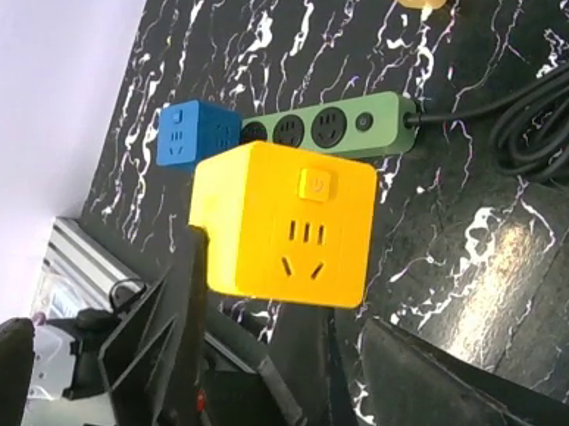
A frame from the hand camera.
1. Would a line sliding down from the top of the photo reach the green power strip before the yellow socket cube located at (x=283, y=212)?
Yes
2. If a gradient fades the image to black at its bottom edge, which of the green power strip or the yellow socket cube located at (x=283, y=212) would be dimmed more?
The yellow socket cube
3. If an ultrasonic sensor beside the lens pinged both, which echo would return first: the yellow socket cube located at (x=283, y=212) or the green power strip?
The yellow socket cube
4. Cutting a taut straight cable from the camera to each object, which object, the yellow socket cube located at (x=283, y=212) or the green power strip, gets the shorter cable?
The yellow socket cube
